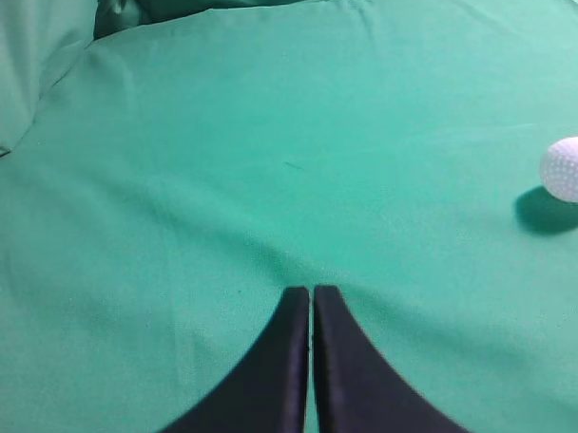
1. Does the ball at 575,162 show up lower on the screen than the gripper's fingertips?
No.
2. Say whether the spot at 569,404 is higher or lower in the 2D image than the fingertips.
In the 2D image, the spot at 569,404 appears lower than the fingertips.
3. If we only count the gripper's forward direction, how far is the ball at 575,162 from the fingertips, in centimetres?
It's 17.2 centimetres.
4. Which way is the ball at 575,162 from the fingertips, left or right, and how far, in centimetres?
Maybe 15.9 centimetres right.
